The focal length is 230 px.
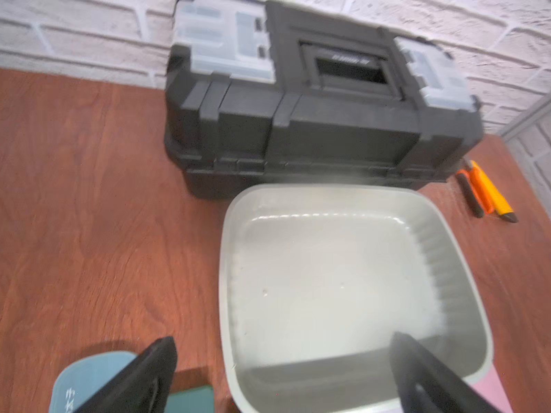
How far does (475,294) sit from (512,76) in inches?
19.58

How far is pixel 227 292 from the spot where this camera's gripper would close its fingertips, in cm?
17.9

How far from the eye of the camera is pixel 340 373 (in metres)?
0.28

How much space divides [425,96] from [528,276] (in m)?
0.42

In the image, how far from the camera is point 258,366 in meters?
0.28

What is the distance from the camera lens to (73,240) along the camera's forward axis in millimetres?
308

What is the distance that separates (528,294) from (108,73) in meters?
0.85

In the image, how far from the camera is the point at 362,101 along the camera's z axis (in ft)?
0.84

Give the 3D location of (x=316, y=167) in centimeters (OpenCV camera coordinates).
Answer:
(5.3, -4.6, 29.5)

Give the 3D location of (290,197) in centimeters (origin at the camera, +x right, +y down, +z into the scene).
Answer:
(2.3, -1.2, 34.0)

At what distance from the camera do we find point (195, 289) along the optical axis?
1.004ft

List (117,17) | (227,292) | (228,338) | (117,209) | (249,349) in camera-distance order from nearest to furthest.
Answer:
(228,338) < (227,292) < (249,349) < (117,209) < (117,17)

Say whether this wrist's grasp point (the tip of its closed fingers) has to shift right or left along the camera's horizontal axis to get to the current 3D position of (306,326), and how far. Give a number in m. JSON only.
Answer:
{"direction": "right", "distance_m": 0.037}

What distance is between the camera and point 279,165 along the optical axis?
0.934 ft

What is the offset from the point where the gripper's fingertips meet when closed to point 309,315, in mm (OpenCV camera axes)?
(42, 87, 217)

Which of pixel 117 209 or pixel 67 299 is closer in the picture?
pixel 67 299

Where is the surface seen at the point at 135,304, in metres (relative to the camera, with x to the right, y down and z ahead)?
(-0.171, 0.113, 0.288)

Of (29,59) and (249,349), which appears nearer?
(249,349)

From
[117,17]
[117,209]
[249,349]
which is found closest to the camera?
[249,349]

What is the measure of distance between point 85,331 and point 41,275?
8.6 centimetres

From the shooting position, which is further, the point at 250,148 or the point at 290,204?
the point at 290,204

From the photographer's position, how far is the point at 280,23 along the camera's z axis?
284 mm

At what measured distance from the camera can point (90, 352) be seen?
10.25 inches

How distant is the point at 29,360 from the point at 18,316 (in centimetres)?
4.8

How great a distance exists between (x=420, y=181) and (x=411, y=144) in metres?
0.07

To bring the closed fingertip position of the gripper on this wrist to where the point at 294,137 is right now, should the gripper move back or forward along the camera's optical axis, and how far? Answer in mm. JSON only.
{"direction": "forward", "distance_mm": 166}

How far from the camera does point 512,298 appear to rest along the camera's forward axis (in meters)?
0.39
